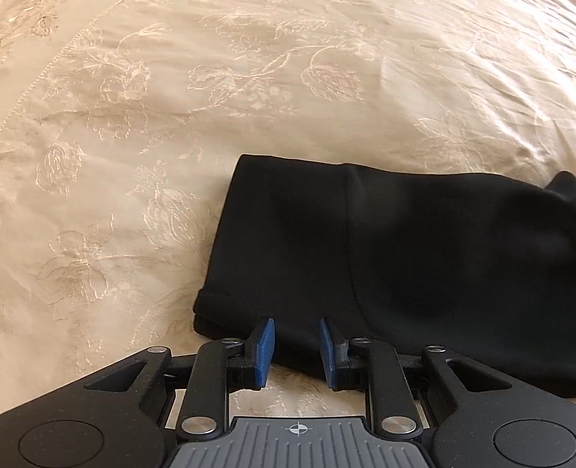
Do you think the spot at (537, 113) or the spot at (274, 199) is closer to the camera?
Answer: spot at (274, 199)
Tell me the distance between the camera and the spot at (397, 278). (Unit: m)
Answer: 0.197
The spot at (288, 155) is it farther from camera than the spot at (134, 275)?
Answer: yes
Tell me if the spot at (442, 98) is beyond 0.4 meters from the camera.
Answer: no
